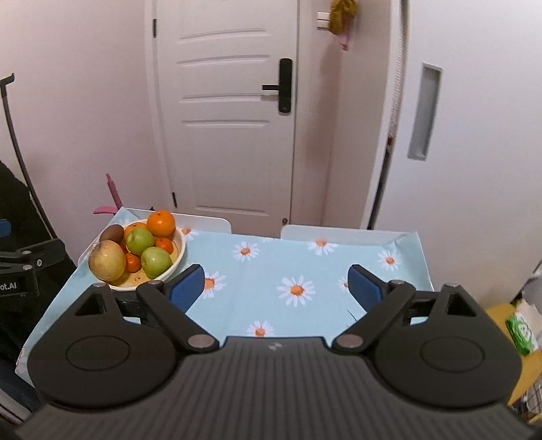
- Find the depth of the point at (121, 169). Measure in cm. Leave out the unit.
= 109.1
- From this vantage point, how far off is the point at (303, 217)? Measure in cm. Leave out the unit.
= 153.9
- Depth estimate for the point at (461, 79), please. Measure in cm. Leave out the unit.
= 34.9
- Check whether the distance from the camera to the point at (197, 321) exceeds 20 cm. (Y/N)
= Y
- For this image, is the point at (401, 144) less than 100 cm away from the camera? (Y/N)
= Y
